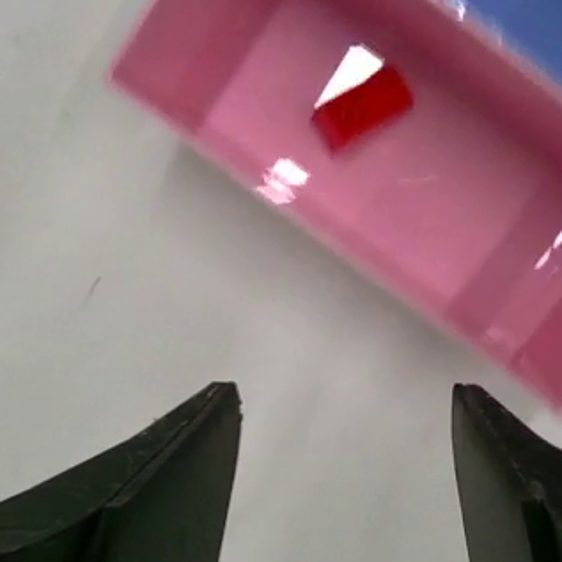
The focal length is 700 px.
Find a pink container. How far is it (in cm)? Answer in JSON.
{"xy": [499, 206], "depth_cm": 26.2}
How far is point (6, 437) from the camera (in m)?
0.29
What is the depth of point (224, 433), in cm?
13.9
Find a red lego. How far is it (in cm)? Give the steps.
Location: (373, 103)
Edge pixels: (322, 134), (405, 82)
Size in the image = √((405 - 322)² + (134 - 82)²) = 98 px
True size ≈ 3.5 cm
Distance = focal length · true size / size in the image = 700 · 3.5 / 98 = 25.0 cm
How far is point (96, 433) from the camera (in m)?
0.29
